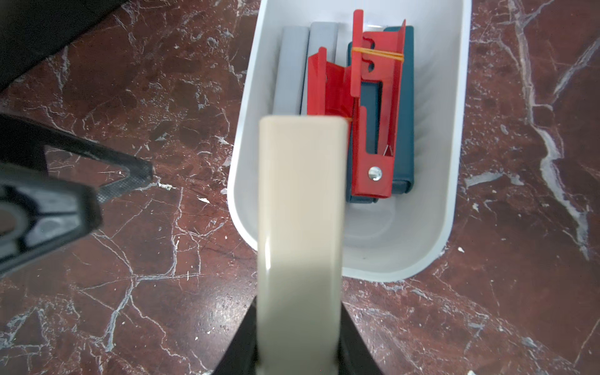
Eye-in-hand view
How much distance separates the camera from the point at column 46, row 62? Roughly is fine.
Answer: 30 centimetres
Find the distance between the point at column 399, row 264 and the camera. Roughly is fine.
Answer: 15 centimetres
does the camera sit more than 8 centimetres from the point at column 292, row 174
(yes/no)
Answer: No
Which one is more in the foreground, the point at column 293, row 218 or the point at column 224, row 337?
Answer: The point at column 293, row 218
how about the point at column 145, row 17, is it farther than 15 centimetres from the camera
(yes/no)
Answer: Yes
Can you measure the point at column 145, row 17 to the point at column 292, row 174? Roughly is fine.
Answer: 36 centimetres
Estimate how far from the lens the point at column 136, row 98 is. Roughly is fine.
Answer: 27 centimetres
